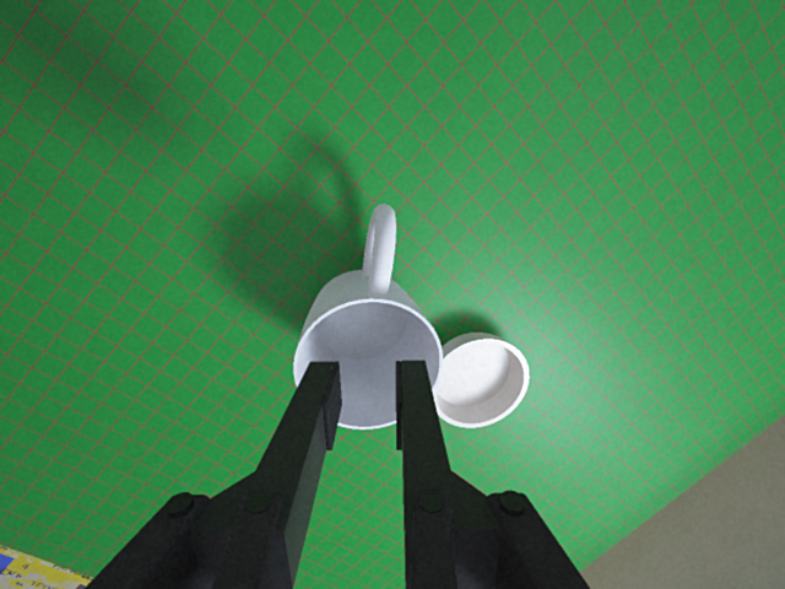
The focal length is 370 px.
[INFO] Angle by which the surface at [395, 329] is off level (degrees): 0
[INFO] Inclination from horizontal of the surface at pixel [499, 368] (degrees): 0
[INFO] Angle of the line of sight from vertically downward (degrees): 22
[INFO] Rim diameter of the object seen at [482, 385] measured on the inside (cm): 6.2
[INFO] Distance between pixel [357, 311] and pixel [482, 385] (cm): 10.8
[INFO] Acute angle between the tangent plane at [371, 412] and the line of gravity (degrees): 2
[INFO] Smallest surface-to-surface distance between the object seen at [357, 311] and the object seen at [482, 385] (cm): 2.1
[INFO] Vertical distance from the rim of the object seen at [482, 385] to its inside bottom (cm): 1.6
